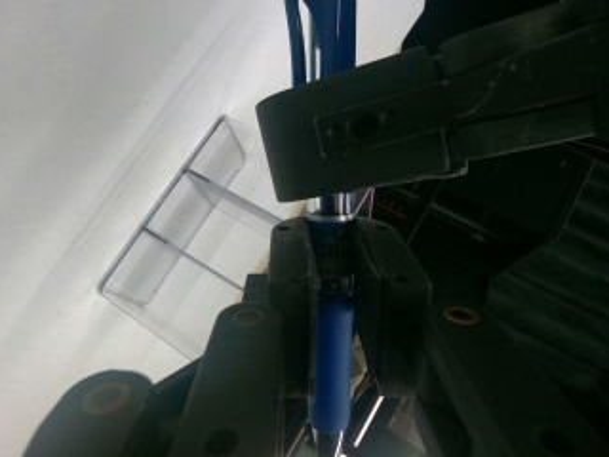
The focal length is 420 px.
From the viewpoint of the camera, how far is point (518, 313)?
246.7cm

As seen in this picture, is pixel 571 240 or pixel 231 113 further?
pixel 571 240

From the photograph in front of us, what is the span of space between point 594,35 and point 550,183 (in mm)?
2020

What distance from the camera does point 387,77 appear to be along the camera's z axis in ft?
0.271

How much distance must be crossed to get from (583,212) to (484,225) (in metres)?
0.998

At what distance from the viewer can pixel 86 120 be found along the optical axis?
16.3cm

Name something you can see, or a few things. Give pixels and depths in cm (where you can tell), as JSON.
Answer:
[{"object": "clear box", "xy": [174, 238]}, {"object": "barrel", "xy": [333, 351], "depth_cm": 9.2}]

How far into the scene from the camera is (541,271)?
246.5 cm

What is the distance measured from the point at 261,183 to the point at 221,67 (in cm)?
12.8

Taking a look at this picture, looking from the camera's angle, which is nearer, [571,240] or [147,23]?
[147,23]

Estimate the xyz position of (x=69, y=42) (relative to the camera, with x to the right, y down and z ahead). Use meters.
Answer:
(-0.082, -0.065, 0.141)

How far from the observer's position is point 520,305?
2.466 meters

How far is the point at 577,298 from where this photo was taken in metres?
2.446

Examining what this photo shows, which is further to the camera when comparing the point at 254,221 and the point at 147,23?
the point at 254,221

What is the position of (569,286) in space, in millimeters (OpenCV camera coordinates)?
(1549, 340, 2451)

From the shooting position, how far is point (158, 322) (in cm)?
26.8

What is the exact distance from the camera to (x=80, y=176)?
0.570ft

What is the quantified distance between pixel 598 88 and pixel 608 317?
9.676 feet
